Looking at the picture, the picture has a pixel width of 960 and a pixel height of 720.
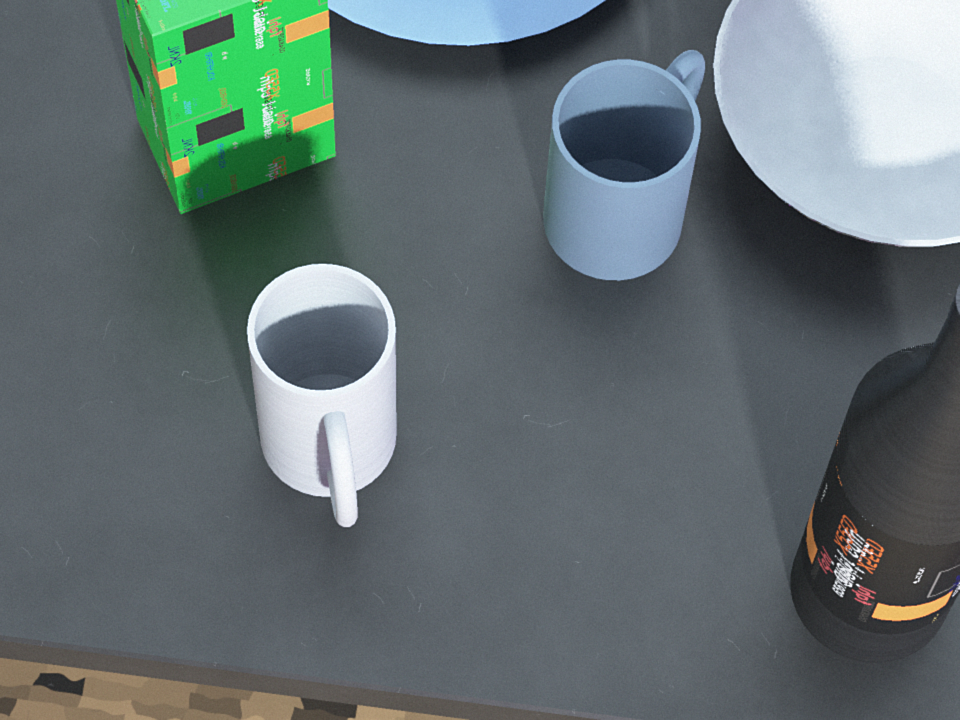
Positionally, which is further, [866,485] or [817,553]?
[817,553]

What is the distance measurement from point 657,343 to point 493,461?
104mm

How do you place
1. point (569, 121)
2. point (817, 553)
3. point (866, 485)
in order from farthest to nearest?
point (569, 121) → point (817, 553) → point (866, 485)

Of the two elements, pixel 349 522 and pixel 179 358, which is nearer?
pixel 349 522

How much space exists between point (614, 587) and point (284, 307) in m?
0.21

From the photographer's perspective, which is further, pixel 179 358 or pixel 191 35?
pixel 179 358

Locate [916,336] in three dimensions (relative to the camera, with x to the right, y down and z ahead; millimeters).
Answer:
(216, -12, 1329)

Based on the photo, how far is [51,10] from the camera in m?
1.40

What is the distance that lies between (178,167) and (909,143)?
14.68 inches

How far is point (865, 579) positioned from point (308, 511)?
0.901 feet

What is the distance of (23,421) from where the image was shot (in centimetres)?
129.7

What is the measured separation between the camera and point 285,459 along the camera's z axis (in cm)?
125.9

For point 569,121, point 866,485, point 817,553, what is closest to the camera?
point 866,485

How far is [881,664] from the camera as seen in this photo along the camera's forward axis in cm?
125.5

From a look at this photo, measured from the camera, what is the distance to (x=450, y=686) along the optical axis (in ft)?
4.08

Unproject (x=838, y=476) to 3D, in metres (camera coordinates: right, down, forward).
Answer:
(0.151, 0.049, 1.132)

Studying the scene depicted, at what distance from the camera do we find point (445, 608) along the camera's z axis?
126.2cm

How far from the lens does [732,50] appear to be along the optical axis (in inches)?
53.31

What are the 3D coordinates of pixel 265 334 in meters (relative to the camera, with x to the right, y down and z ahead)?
(-0.098, -0.012, 1.229)

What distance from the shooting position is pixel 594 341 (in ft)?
4.34

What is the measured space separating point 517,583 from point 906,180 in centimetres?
29.6

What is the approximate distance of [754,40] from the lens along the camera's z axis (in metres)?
1.37

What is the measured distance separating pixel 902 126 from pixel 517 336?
232 mm
